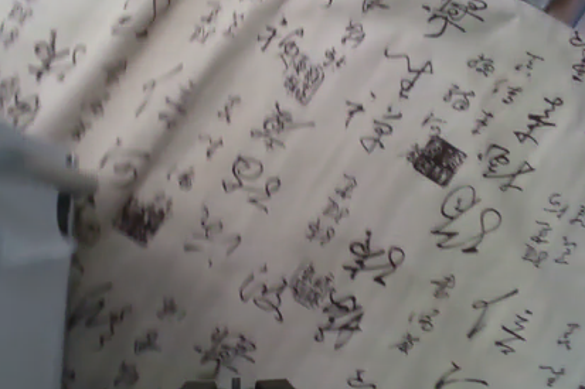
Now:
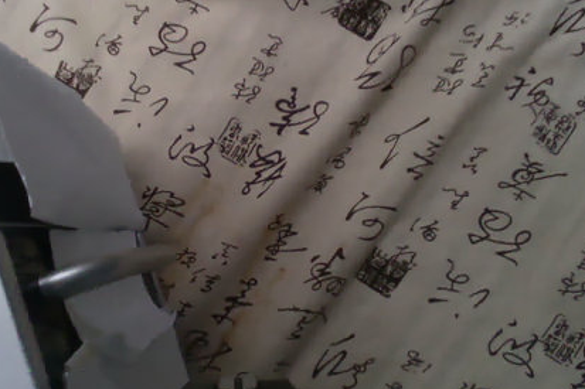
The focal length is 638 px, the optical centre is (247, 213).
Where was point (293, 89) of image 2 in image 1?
[53, 34]
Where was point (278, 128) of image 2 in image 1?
[37, 73]
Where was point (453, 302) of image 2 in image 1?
[208, 249]
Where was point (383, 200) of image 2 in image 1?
[136, 147]
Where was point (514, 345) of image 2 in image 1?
[265, 291]
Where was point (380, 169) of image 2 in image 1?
[136, 116]
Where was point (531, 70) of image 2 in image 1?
[283, 20]
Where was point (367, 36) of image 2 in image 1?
out of view
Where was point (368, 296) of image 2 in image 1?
[125, 245]
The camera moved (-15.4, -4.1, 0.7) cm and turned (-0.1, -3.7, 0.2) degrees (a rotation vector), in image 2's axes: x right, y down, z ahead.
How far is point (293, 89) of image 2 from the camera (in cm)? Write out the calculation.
Same point in image 1: (53, 34)
Lens distortion: small
With the camera's turn undone = (53, 34) rotated by (0.1, 3.7, -0.2) degrees = (97, 36)
Shift in x = 97 − 293 = -196 px
Pixels from centre = 97 − 247 = -150 px
Depth = (focal length × move right − pixels from centre × move ahead) ÷ shift = (638 × (-15.4) − (-150) × 0.7) ÷ (-196) = (-9825.2 − (-105)) ÷ (-196) = -9720.2 ÷ (-196) = 49.6 cm
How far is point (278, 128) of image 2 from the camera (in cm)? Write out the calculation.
Same point in image 1: (37, 73)
Lens distortion: small
With the camera's turn undone = (37, 73) rotated by (0.1, 3.7, -0.2) degrees = (81, 75)
Shift in x = 81 − 278 = -197 px
Pixels from centre = 81 − 247 = -166 px
Depth = (focal length × move right − pixels from centre × move ahead) ÷ shift = (638 × (-15.4) − (-166) × 0.7) ÷ (-197) = (-9825.2 − (-116.2)) ÷ (-197) = -9709 ÷ (-197) = 49.3 cm
